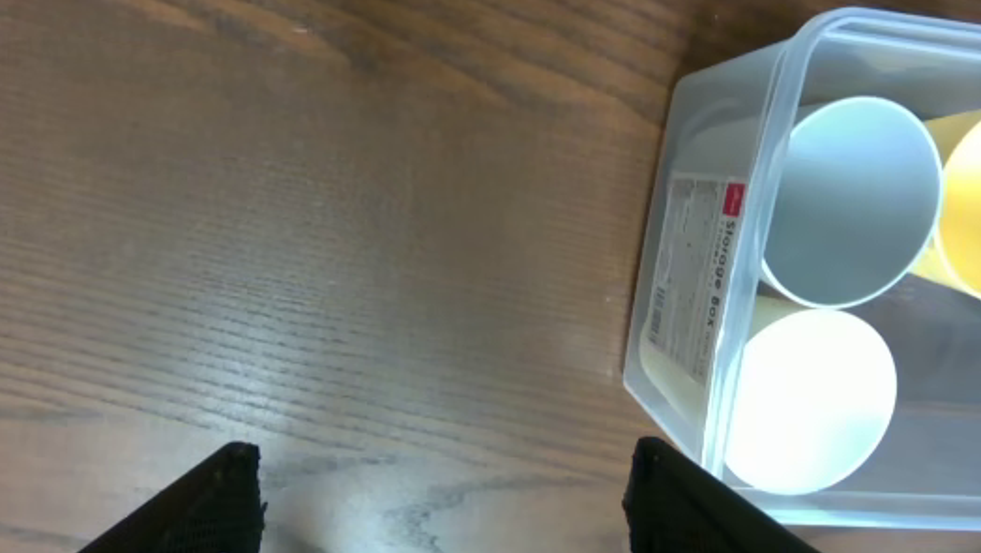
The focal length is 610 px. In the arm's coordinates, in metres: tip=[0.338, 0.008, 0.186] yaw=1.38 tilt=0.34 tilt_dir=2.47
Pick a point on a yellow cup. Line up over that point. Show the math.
Yellow cup: pixel (974, 261)
Going straight down, the gripper lands at: (363, 263)
Error right in the image ≈ 0.231 m
Error up in the image ≈ 0.012 m
Image right, in the arm's axes = (cos(yaw), sin(yaw)) = (cos(1.38), sin(1.38)) = (0.190, 0.982)
Image up, in the arm's axes = (-sin(yaw), cos(yaw)) = (-0.982, 0.190)
Move = error right × image right + error up × image up = 0.231 × (0.190, 0.982) + 0.012 × (-0.982, 0.190) = (0.032, 0.229) m
Goal = tip + move = (0.338, 0.008) + (0.032, 0.229) = (0.370, 0.237) m
Distance to move = √(0.032² + 0.229²) = 0.231 m
Already lined up (within 0.02 m)? 0.231 ≥ 0.02, so no
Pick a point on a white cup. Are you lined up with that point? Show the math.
White cup: pixel (815, 396)
Going straight down, the gripper lands at: (363, 263)
Error right in the image ≈ 0.166 m
Error up in the image ≈ -0.039 m
Image right, in the arm's axes = (cos(yaw), sin(yaw)) = (cos(1.38), sin(1.38)) = (0.190, 0.982)
Image up, in the arm's axes = (-sin(yaw), cos(yaw)) = (-0.982, 0.190)
Move = error right × image right + error up × image up = 0.166 × (0.190, 0.982) + (-0.039) × (-0.982, 0.190) = (0.070, 0.156) m
Goal = tip + move = (0.338, 0.008) + (0.070, 0.156) = (0.408, 0.164) m
Distance to move = √(0.070² + 0.156²) = 0.171 m
Lined up (within 0.02 m)? 0.171 ≥ 0.02, so no
